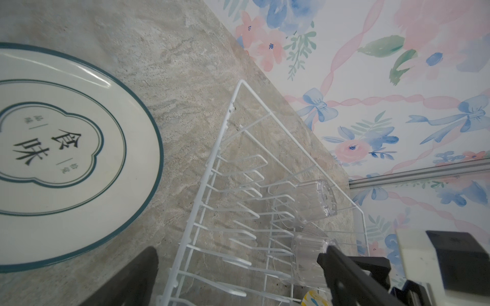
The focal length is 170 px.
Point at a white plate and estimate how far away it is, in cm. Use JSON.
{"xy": [82, 148], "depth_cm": 17.5}
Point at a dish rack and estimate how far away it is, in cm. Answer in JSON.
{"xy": [250, 165], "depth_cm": 36.2}
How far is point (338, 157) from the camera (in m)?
0.742
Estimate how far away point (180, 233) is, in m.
0.229
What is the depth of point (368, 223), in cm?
75.7
